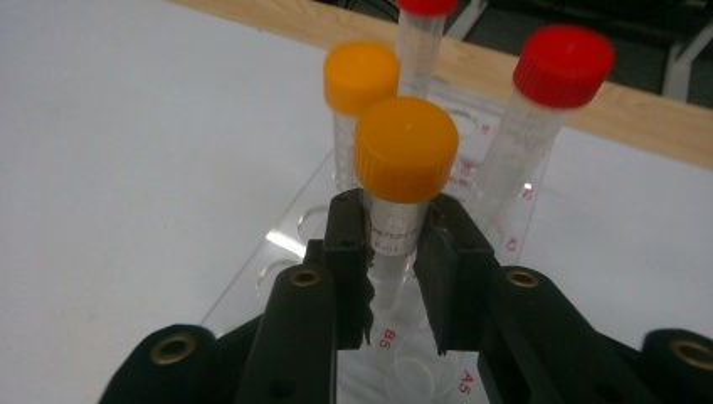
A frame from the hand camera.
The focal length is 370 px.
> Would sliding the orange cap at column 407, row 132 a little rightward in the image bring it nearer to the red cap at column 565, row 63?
Yes.
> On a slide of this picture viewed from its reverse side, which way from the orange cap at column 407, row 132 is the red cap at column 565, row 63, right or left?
Left.
